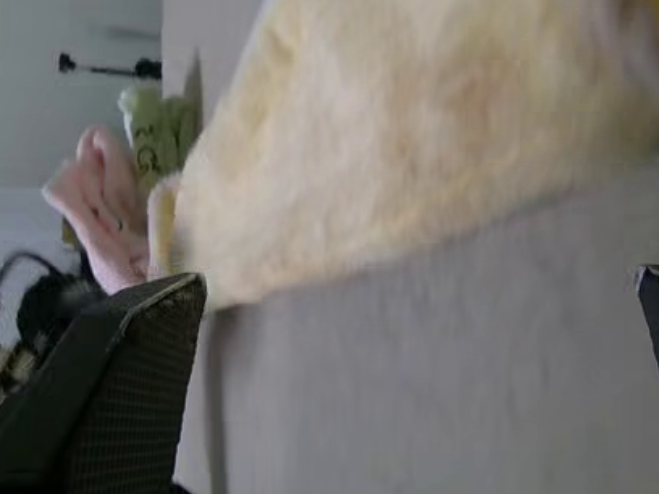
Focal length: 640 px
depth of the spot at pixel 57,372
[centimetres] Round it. About 7 centimetres from the camera.
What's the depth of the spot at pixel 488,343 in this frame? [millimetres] Roughly 150 millimetres from the viewpoint.
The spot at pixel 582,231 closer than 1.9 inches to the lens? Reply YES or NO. NO
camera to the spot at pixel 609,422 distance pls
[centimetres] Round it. Around 11 centimetres.
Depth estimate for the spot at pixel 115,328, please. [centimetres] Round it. Around 7 centimetres.
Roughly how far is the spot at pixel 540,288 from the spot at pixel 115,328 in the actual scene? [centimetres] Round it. approx 9 centimetres
